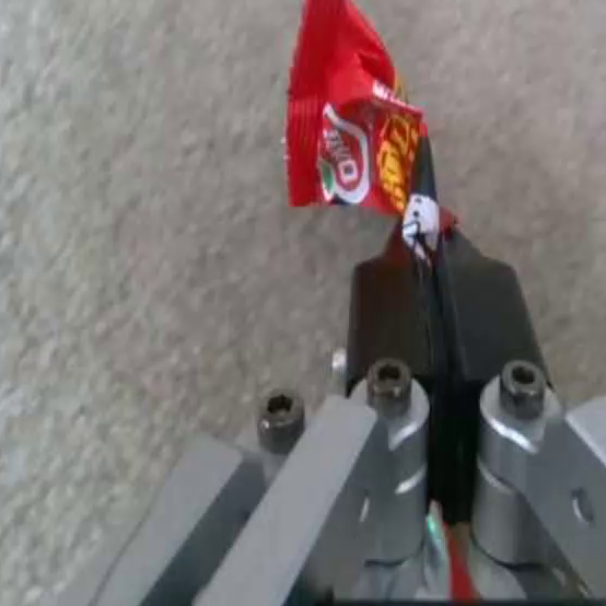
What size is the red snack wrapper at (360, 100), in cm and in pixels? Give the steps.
Physical span ~ 2.9 cm
Endpoints: (289, 93), (411, 105)
Span in the image = sqrt((411 - 289)**2 + (105 - 93)**2) = 123 px
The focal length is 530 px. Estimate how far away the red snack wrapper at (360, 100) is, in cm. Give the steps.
Depth = focal length * physical span / span in the image = 530 * 2.9 / 123 = 12.5 cm
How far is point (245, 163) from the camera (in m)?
0.143
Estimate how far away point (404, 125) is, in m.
0.128
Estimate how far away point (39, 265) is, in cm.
13.3
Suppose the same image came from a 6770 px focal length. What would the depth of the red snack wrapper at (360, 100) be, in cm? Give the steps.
Depth = focal length * physical span / span in the image = 6770 * 2.9 / 123 = 159.6 cm
